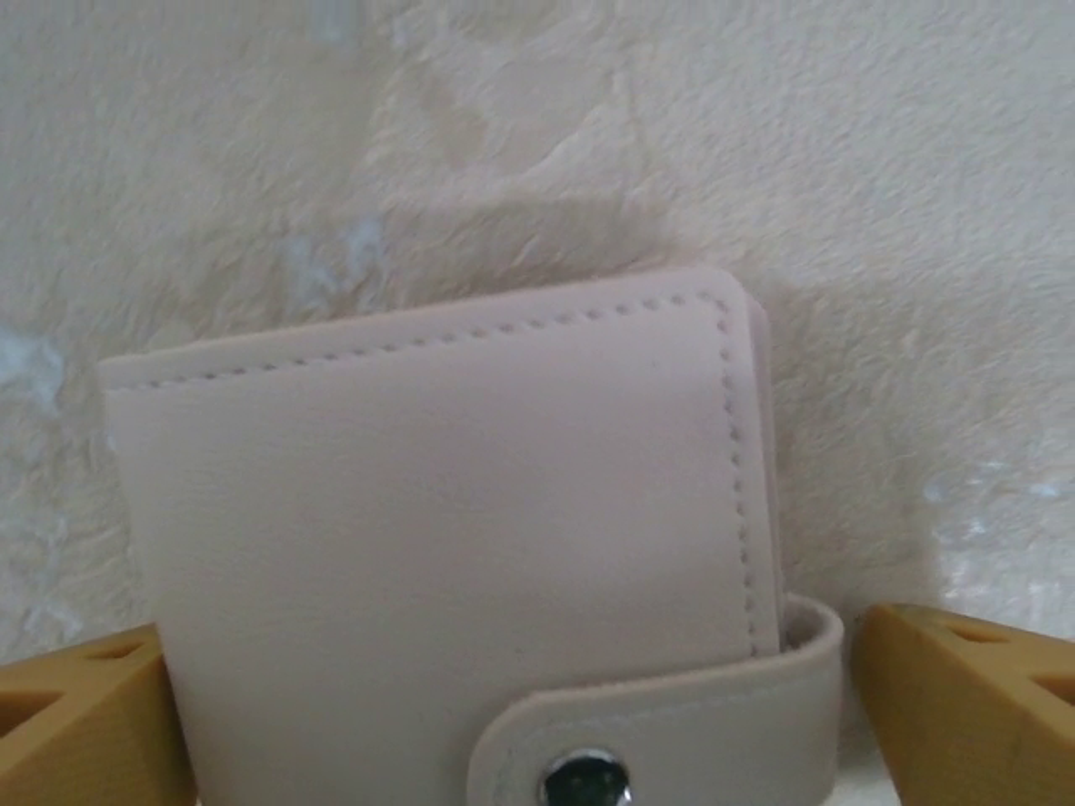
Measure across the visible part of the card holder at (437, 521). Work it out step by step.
Actual size ≈ 6.7 cm
Edges: (160, 630), (775, 529)
Size in the image = √((775 - 160)² + (630 - 529)²) = 623 px
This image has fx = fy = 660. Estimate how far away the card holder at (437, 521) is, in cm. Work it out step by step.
Depth = focal length · actual size / size in the image = 660 · 6.7 / 623 = 7.1 cm
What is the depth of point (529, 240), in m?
0.085
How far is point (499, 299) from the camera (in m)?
0.066
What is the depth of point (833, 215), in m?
0.084
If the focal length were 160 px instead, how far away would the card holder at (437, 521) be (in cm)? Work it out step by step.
Depth = focal length · actual size / size in the image = 160 · 6.7 / 623 = 1.7 cm
